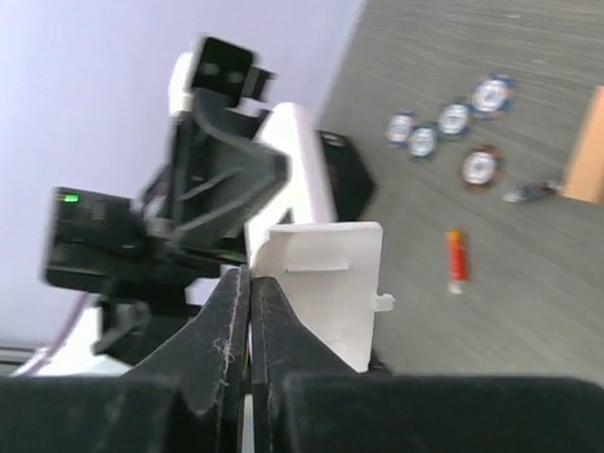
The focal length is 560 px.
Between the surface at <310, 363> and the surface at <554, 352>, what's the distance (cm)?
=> Close to 34.7 centimeters.
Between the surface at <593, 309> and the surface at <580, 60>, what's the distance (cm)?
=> Close to 17.6 centimeters.
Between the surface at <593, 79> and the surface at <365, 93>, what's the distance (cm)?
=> Close to 27.4 centimeters.
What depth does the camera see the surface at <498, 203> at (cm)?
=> I'd say 44.5 centimeters.
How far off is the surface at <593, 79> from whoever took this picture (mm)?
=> Looks like 397 millimeters.
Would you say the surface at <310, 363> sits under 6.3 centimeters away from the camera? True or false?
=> False
